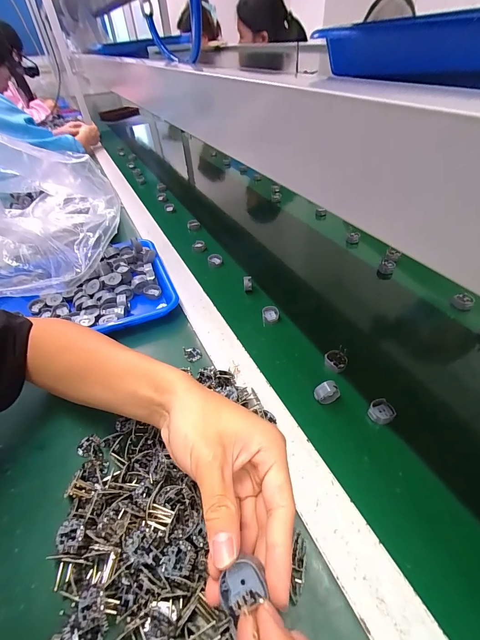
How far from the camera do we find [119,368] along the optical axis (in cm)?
28.0

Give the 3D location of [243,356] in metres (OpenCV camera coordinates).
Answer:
(0.005, 0.051, 0.422)

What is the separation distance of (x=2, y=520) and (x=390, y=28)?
0.518 meters

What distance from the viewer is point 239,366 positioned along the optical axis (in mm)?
409

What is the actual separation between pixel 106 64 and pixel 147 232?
1.011m

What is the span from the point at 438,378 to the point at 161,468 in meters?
0.960

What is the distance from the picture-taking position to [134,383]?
0.268m

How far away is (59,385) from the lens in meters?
0.309

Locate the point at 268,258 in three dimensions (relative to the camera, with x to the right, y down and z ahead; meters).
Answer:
(0.115, -0.249, 1.226)

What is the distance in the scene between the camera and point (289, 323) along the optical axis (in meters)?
0.483

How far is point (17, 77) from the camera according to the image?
4.462ft

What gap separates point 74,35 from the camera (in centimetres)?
121.1

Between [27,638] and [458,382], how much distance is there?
1053 millimetres

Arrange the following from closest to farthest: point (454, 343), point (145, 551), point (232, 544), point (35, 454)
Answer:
point (232, 544), point (145, 551), point (35, 454), point (454, 343)

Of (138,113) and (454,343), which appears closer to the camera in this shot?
(454,343)

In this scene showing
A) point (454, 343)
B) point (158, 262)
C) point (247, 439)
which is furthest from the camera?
point (454, 343)

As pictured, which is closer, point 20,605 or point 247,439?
point 247,439

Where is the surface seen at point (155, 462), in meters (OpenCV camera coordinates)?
(-0.080, 0.135, 0.288)

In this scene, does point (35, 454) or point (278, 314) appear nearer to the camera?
point (35, 454)

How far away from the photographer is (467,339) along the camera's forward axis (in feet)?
2.982

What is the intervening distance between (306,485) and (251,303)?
11.67 inches

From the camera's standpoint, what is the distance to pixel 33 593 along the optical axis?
0.249m

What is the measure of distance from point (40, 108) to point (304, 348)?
5.815ft
